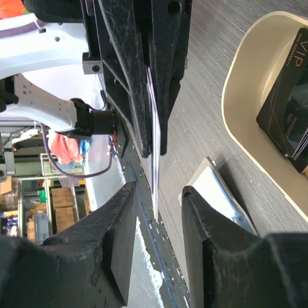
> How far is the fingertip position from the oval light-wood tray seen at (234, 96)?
5.6 inches away.
